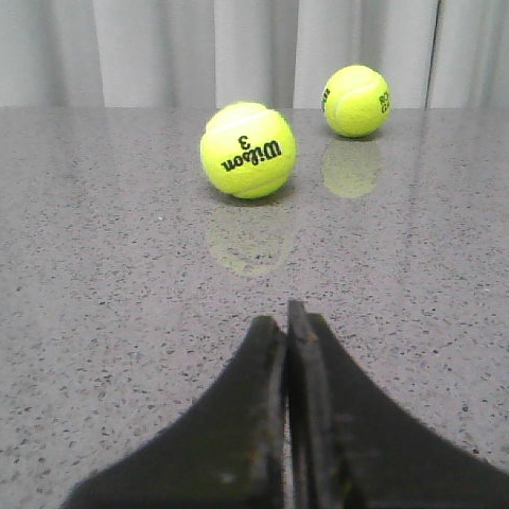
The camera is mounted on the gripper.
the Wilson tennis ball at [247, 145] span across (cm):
6.9
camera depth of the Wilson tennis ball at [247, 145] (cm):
35.9
